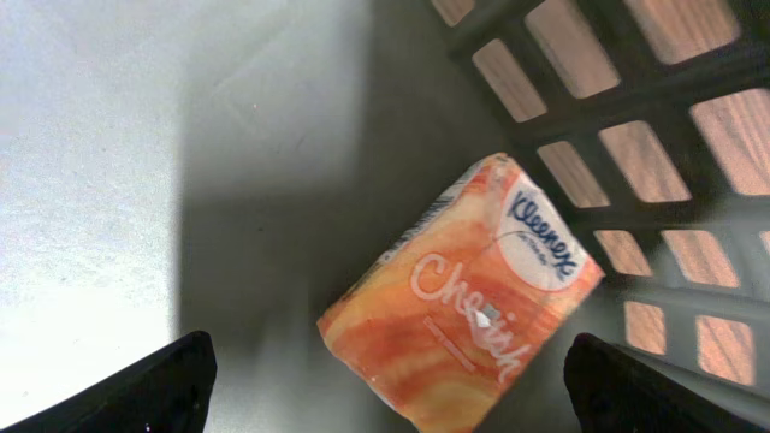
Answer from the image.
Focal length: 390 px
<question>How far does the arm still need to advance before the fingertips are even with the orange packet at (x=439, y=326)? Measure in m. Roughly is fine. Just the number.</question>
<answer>0.01</answer>
